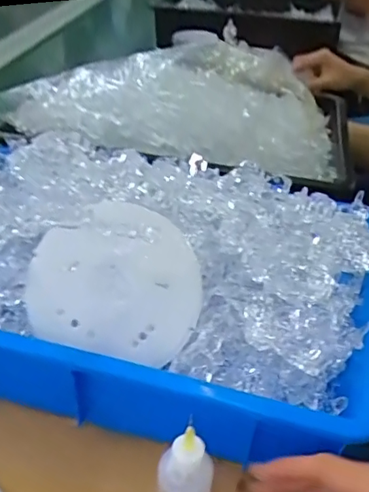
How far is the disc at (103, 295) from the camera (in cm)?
38.1
